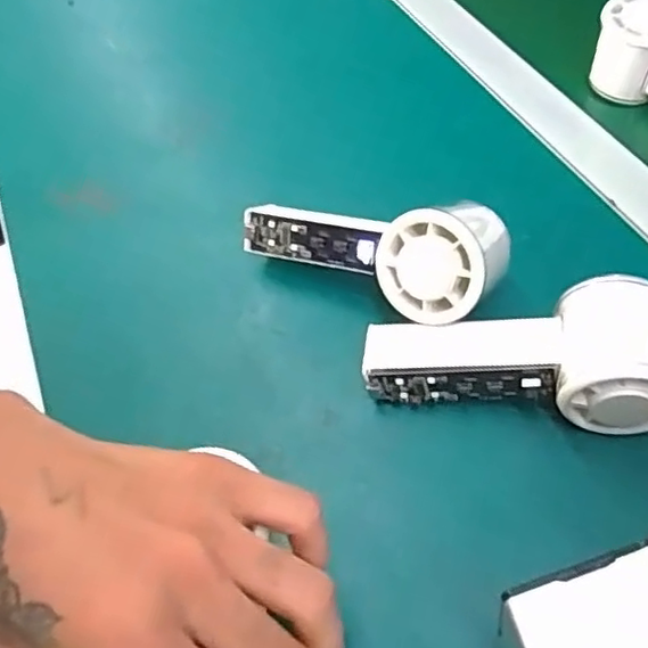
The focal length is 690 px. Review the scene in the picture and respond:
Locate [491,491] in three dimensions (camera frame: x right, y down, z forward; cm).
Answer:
(8.2, 8.1, 33.9)

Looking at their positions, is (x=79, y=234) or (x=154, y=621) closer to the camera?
(x=154, y=621)

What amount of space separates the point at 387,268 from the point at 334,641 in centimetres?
17.2

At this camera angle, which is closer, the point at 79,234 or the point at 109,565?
the point at 109,565

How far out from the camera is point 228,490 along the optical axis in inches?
10.15

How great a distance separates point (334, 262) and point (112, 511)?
190mm

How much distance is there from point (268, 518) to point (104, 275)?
0.993 m

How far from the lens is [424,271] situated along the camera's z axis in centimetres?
34.0

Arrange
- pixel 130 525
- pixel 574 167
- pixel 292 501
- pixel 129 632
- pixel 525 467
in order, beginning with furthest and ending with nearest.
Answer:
pixel 574 167
pixel 525 467
pixel 292 501
pixel 130 525
pixel 129 632

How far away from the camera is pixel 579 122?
0.460 m

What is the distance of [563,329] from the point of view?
33.2 cm

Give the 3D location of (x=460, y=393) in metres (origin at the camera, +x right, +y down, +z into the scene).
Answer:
(0.068, 0.033, 0.338)

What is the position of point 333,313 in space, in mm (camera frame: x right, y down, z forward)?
(17, -18, 1074)

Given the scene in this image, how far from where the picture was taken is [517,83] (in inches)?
19.30

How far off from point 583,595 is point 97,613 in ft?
0.482

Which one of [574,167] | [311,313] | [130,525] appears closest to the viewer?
[130,525]

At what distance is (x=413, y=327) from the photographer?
0.355 meters

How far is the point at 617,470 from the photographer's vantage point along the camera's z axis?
0.319 meters

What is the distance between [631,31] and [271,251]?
279 millimetres

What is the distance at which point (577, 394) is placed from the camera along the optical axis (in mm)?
310

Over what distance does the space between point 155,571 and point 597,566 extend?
0.139m

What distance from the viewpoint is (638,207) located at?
40.6cm

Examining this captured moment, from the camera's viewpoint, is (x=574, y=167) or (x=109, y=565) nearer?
(x=109, y=565)
